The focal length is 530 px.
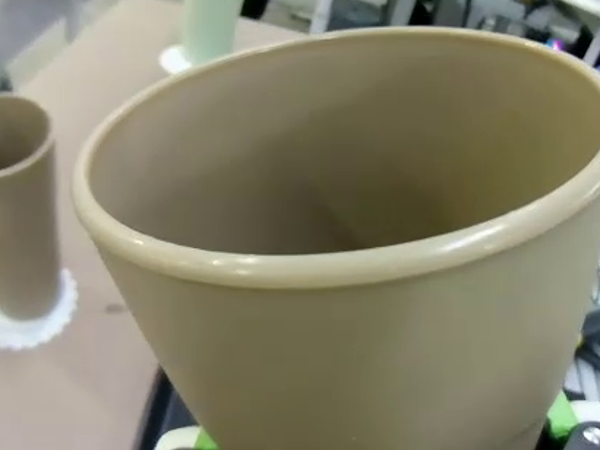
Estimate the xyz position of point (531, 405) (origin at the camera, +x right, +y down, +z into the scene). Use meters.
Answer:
(0.036, 0.029, 0.076)

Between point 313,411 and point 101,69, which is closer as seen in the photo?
point 313,411

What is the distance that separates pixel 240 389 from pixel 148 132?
0.052 metres

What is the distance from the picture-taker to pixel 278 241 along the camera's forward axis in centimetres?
13.0

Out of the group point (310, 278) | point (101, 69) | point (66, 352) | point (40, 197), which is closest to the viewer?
point (310, 278)

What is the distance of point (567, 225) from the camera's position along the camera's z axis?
0.055 m

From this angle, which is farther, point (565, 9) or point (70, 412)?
point (565, 9)

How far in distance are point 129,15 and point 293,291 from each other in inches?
32.25

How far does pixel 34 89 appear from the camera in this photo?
1.917 feet

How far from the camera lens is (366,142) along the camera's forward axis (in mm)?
121

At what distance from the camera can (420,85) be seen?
0.111 meters

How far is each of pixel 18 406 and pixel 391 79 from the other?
1.169 ft

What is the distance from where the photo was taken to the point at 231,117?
10.9 centimetres

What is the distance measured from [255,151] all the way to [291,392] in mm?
64

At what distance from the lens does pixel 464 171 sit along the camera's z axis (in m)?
0.115

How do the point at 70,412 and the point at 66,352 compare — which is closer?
the point at 70,412

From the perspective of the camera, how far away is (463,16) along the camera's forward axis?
75.03 inches

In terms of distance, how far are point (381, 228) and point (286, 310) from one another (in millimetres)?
82

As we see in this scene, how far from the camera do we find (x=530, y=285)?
0.057 m

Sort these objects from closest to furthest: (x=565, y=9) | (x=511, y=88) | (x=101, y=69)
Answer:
1. (x=511, y=88)
2. (x=101, y=69)
3. (x=565, y=9)

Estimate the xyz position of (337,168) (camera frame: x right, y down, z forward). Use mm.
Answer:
(9, -13, 125)

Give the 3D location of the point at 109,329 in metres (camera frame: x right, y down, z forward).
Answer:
(-0.151, 0.083, 0.398)
